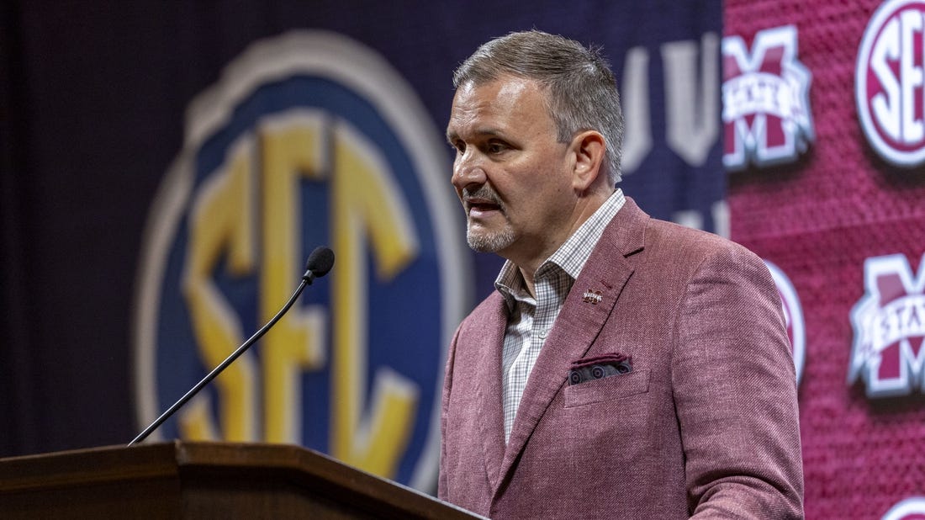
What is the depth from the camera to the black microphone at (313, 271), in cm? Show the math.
Opposite edges: (138, 443), (333, 250)
True size parallel to the image plane: about 31.0 cm
Size in pixels = sqrt((333 - 138)^2 + (443 - 250)^2) = 274 px
Focal length: about 4230 px
Depth = focal length * true size / size in pixels = 4230 * 31.0 / 274 = 478.6 cm
